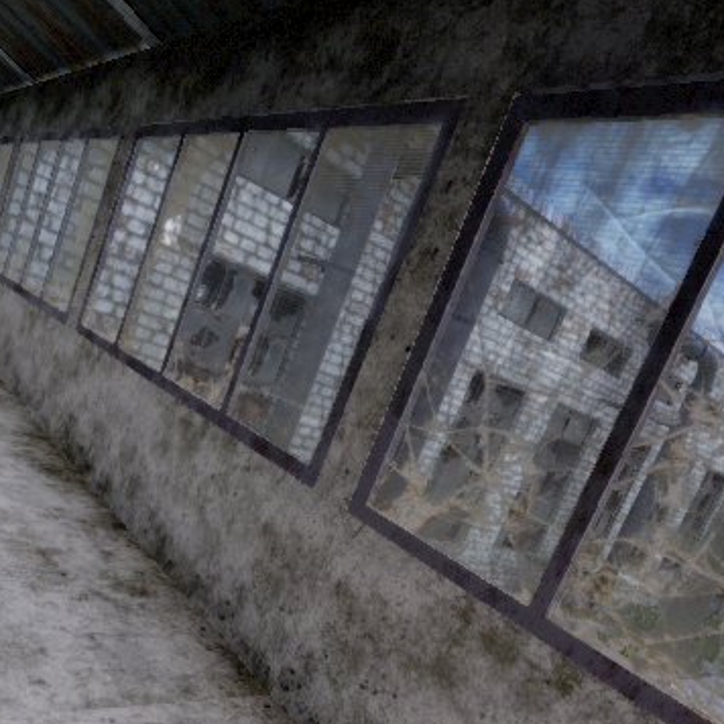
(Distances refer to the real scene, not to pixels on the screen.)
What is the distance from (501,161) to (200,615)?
86.7 inches

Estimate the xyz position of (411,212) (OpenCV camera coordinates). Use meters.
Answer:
(0.16, -0.54, 2.59)

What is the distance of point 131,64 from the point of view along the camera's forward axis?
503 centimetres

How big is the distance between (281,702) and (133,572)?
1.04 metres

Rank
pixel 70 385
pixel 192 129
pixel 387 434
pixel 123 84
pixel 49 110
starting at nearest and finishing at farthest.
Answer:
pixel 387 434 < pixel 192 129 < pixel 70 385 < pixel 123 84 < pixel 49 110

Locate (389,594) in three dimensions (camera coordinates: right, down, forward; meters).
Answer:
(0.08, 0.79, 2.16)

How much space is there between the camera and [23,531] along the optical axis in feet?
9.40

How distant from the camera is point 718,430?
3058cm

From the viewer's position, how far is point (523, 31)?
2.45m

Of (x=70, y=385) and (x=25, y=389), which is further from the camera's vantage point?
(x=25, y=389)

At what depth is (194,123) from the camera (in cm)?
406

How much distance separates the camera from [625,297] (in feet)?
73.8

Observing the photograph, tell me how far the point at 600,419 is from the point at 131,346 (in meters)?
17.4

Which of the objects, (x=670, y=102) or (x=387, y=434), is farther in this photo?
(x=387, y=434)

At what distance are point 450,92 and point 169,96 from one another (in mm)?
2504

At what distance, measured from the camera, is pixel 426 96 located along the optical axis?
2.70 metres

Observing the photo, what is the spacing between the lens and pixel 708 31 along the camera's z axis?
2016mm

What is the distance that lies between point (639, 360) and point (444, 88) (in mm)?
23448

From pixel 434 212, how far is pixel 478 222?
8.1 inches

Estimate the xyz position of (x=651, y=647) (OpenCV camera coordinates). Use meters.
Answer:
(3.47, 3.55, 8.28)

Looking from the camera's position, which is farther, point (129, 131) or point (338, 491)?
point (129, 131)

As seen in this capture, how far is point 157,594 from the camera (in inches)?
111

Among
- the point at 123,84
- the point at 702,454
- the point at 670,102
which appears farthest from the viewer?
the point at 702,454
